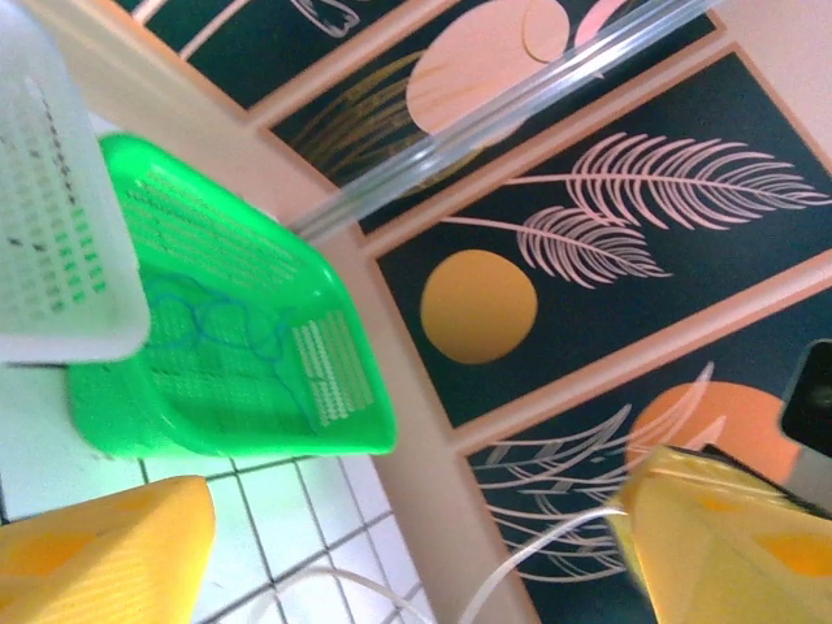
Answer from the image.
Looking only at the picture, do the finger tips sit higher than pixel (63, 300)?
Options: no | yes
no

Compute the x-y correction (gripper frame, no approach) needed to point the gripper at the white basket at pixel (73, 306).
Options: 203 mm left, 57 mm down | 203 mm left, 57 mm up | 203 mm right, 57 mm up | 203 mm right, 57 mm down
203 mm left, 57 mm down

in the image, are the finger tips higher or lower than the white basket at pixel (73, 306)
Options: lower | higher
lower

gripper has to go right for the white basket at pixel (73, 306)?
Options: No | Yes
No

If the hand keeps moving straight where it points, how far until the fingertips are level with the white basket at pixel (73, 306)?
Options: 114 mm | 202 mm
202 mm

